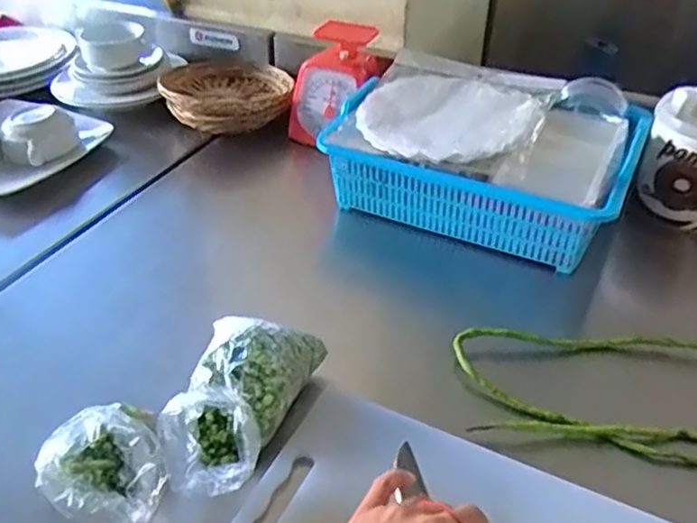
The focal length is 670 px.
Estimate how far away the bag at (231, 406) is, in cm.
54.7
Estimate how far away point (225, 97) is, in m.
0.994
